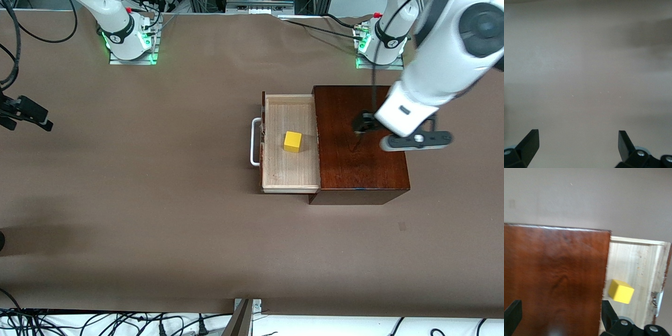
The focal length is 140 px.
Tell me the gap between the fingertips and the drawer at x=640, y=262. Give it in centimetres.
Answer:
34.4 centimetres
How far left/right, up/down and in/out from the fingertips is the box at x=552, y=273, in centimetres?
Answer:
3.4 centimetres left, then 0.0 centimetres up, then 16.1 centimetres forward
what's the forward distance to the block at x=620, y=291 from the fingertips along the gripper's pointing direction
Give it in centimetres.
Answer:
21.0 centimetres
The gripper must shift which way to line up with the block at x=620, y=291, left or right?
Answer:
right
